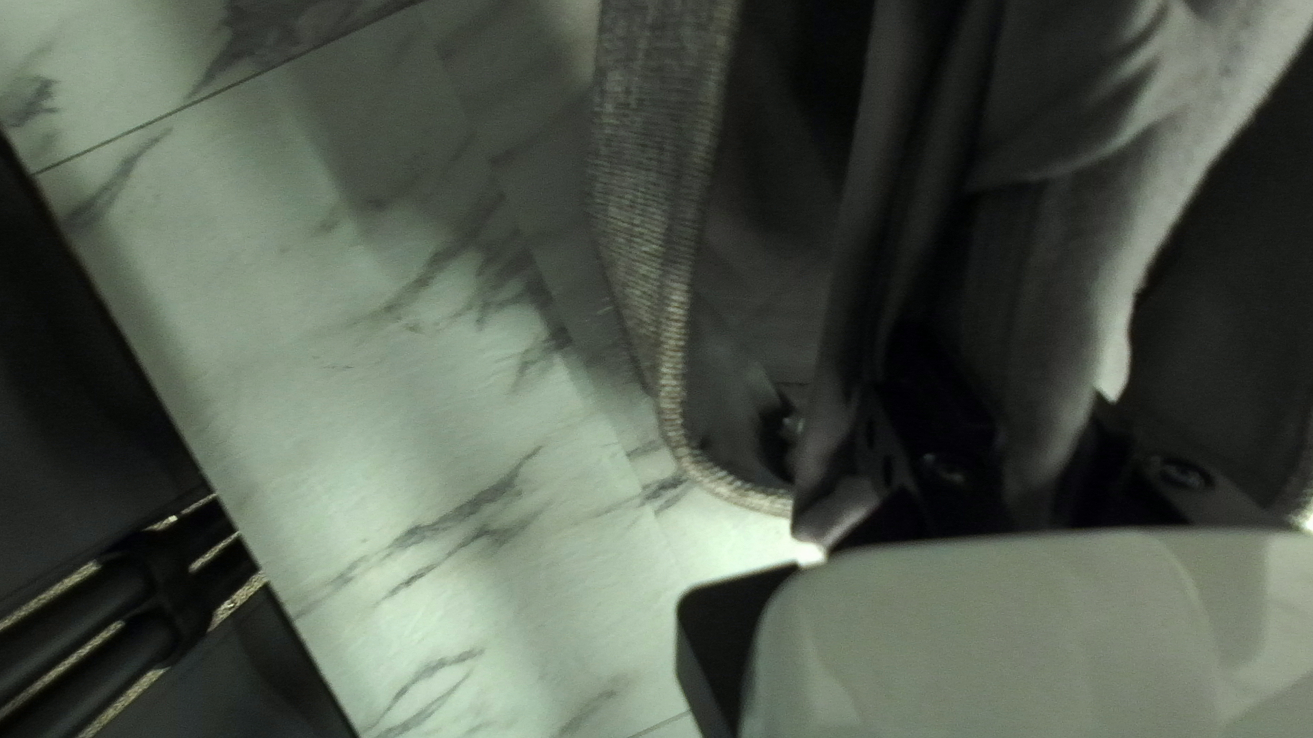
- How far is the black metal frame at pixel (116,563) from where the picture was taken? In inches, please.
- About 10.5 inches
